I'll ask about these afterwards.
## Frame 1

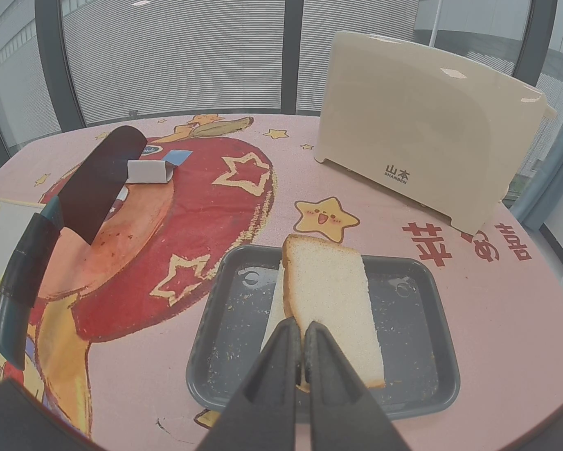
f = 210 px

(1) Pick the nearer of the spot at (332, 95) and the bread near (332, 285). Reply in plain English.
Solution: I'd say the bread near (332, 285).
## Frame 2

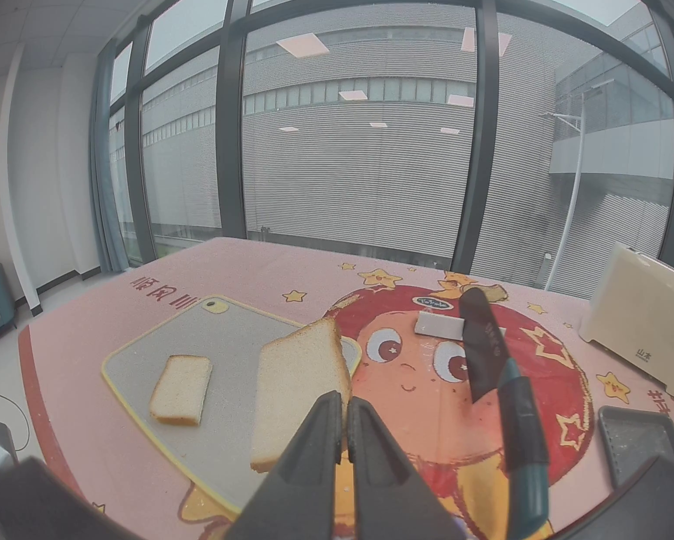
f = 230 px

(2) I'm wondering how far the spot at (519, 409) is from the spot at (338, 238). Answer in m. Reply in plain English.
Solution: Straight line: 1.327 m.
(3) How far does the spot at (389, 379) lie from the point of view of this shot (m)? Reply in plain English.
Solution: Estimated at 0.210 m.
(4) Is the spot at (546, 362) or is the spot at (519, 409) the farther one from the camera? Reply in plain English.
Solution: The spot at (546, 362) is further.
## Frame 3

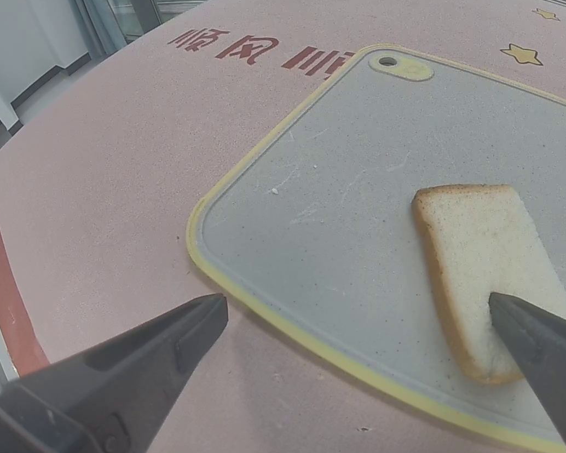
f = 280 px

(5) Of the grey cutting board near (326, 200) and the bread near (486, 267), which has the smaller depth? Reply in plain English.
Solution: The bread sits closer.
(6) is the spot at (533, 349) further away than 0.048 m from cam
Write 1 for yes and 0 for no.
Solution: 1
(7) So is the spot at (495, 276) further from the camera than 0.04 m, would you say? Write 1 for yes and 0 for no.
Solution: 1
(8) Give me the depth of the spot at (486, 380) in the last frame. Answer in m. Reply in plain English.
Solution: Estimated at 0.072 m.
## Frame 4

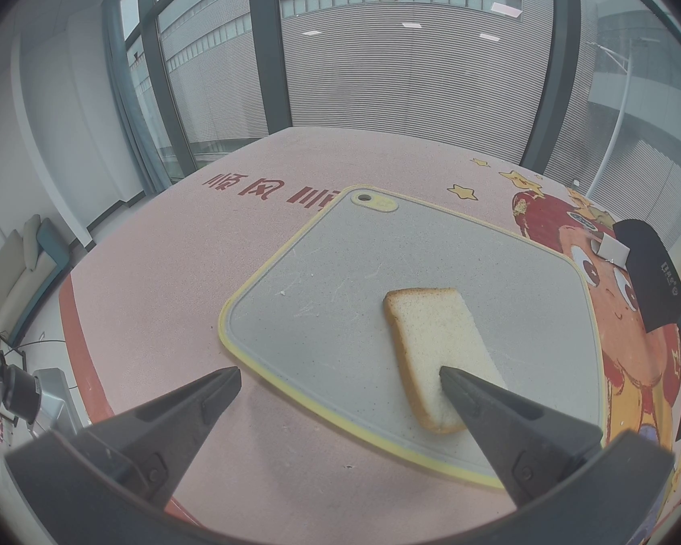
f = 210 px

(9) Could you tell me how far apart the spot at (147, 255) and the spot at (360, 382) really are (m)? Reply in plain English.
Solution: They're about 0.235 m apart.
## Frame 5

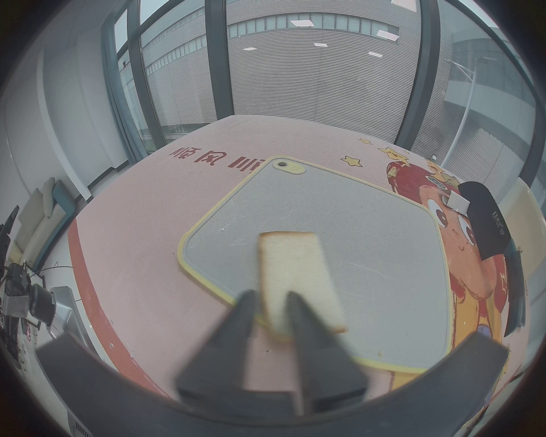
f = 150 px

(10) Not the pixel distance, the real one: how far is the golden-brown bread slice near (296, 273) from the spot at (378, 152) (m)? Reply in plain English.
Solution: It comes to 0.340 m.
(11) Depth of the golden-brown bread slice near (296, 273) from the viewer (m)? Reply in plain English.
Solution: Roughly 0.098 m.
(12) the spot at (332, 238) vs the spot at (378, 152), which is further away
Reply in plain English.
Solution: The spot at (378, 152) is more distant.
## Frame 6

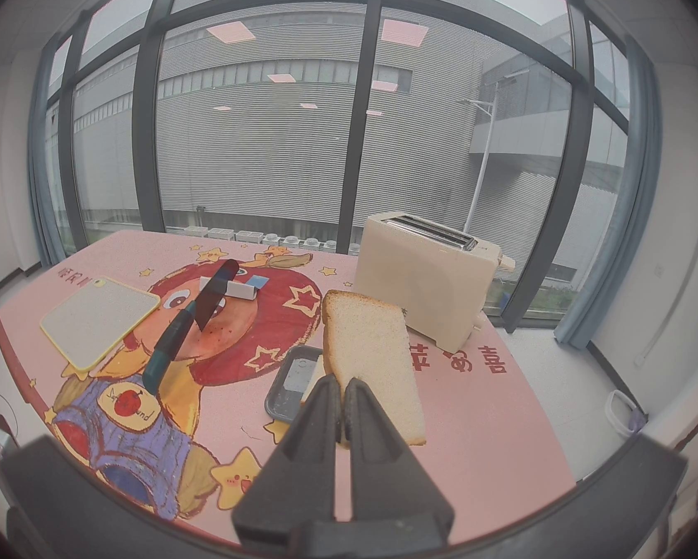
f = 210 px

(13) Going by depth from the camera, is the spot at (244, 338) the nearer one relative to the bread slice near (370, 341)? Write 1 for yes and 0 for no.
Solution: 0
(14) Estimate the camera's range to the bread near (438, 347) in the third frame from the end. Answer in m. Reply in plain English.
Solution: 0.097 m from the camera.
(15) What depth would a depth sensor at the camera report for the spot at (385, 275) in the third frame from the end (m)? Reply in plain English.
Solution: The camera is 0.141 m from the spot at (385, 275) in the third frame from the end.
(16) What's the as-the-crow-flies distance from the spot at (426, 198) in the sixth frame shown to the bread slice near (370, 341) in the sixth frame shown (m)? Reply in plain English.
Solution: I get 1.282 m.
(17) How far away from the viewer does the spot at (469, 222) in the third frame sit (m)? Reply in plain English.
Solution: Somewhere near 0.097 m.
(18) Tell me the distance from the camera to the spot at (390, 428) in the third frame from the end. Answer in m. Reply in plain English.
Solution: Roughly 0.081 m from the viewpoint.
